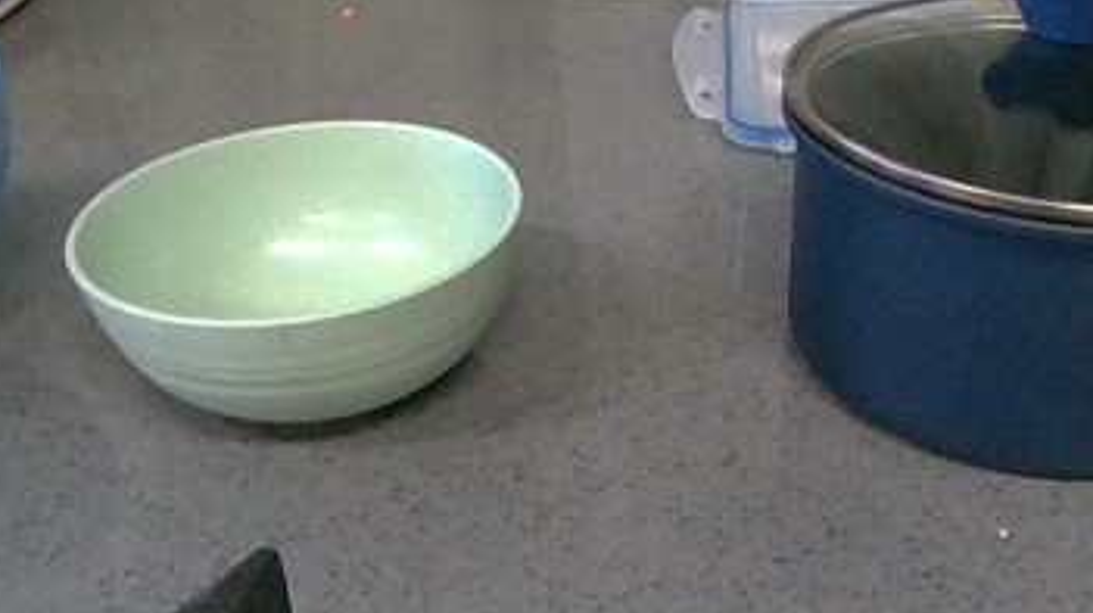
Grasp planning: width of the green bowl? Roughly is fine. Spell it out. Twelve centimetres.
